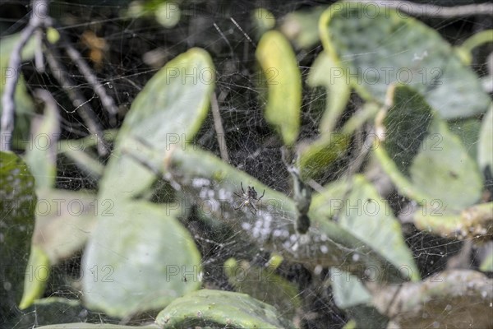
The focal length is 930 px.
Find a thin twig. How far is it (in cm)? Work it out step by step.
Position in the image: (76, 97)
Opposite edges: (44, 41), (107, 153)
Apparent size = sqrt((107 - 44)^2 + (153 - 41)^2) = 129 px
Actual size: about 14.5 cm
Depth = focal length * actual size / apparent size = 930 * 14.5 / 129 = 104.5 cm
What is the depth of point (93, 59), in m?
1.172
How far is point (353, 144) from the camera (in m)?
0.816
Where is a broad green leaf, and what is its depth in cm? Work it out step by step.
Position in the image: (269, 216)
Opposite edges: (156, 162), (398, 278)
Apparent size = sqrt((398 - 156)^2 + (278 - 162)^2) = 268 px
Actual size: about 22.3 cm
Depth = focal length * actual size / apparent size = 930 * 22.3 / 268 = 77.4 cm
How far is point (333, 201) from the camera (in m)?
0.832
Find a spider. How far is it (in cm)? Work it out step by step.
Position in the image: (249, 198)
Opposite edges: (249, 186), (250, 211)
Apparent size = sqrt((250 - 249)^2 + (211 - 186)^2) = 25 px
Actual size: about 2.1 cm
Depth = focal length * actual size / apparent size = 930 * 2.1 / 25 = 78.1 cm
